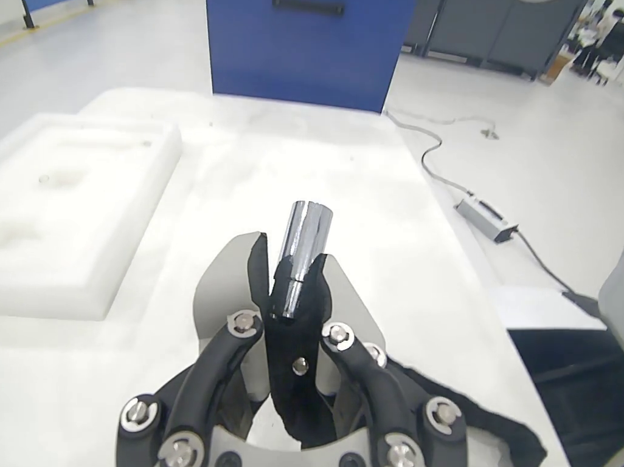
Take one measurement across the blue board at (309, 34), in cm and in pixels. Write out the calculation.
Real size ≈ 40.3 cm
Edges: (207, 22), (401, 46)
Size in the image = √((401 − 207)² + (46 − 22)²) = 195 px
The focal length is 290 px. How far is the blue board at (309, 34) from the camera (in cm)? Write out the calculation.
Depth = focal length × real size ÷ size in the image = 290 × 40.3 ÷ 195 = 59.9 cm
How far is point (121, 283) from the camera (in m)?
0.273
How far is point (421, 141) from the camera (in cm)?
198.0
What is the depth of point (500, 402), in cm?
23.4
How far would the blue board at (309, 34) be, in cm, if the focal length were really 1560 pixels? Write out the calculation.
Depth = focal length × real size ÷ size in the image = 1560 × 40.3 ÷ 195 = 322.4 cm
